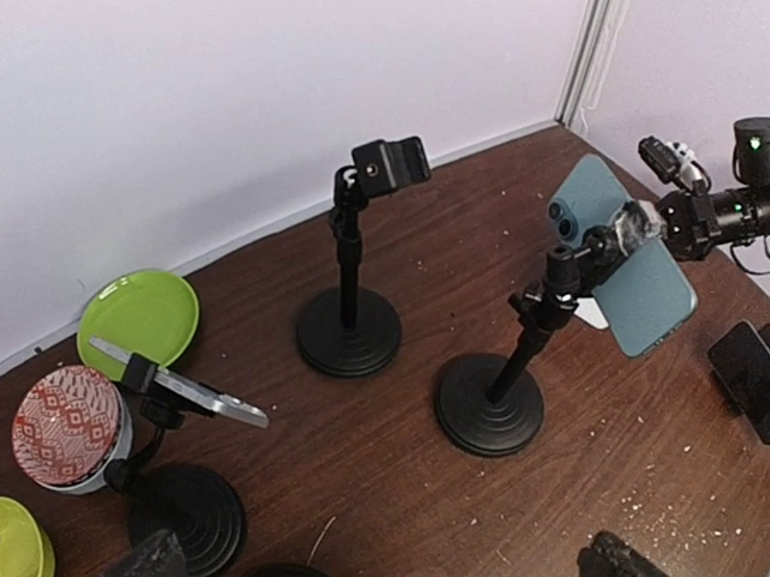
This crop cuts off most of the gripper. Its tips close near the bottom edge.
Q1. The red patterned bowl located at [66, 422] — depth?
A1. 0.393m

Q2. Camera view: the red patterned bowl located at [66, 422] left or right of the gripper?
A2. Left

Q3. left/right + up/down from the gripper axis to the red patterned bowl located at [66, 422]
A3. Left by 0.312m and down by 0.167m

